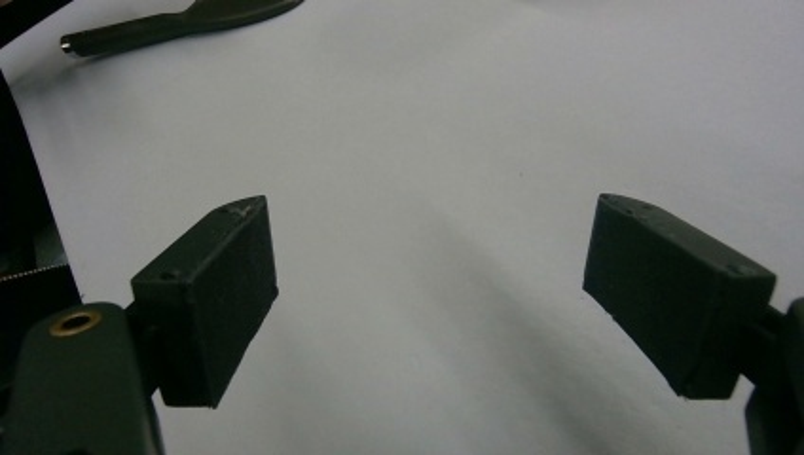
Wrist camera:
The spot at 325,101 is 0mm above the work surface.
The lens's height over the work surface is 143mm.
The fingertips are 46mm off the work surface.
